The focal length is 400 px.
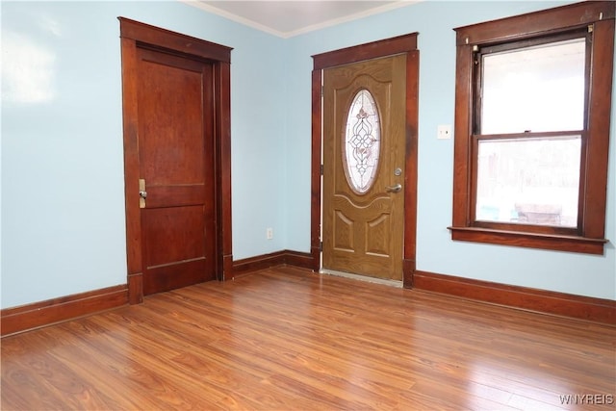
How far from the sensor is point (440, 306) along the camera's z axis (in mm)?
3113

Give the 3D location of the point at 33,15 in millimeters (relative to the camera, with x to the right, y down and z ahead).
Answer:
(-1764, -1217, 2566)

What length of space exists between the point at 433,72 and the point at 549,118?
976mm

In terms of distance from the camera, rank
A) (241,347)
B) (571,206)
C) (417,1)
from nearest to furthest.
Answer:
(241,347), (571,206), (417,1)

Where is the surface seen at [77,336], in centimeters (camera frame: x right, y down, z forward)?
(-145, 82, 251)

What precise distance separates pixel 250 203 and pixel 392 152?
4.98ft

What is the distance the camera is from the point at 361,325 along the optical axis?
8.91ft

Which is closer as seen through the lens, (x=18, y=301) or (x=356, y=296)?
(x=18, y=301)

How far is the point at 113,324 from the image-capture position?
2.71 m

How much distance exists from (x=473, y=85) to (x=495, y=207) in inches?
39.6

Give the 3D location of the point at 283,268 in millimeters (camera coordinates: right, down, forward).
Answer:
(-270, 689, 4402)

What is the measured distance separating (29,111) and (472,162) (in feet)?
10.6

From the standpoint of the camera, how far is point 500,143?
318 centimetres

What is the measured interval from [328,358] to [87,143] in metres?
2.21

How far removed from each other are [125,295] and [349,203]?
216 cm

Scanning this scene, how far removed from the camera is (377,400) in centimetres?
181

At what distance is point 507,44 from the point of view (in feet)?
10.2

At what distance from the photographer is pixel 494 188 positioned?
323 cm

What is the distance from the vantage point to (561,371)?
208 centimetres

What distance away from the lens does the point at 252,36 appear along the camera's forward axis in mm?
4055

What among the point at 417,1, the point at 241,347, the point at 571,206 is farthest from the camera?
the point at 417,1

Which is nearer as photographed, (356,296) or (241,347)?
(241,347)
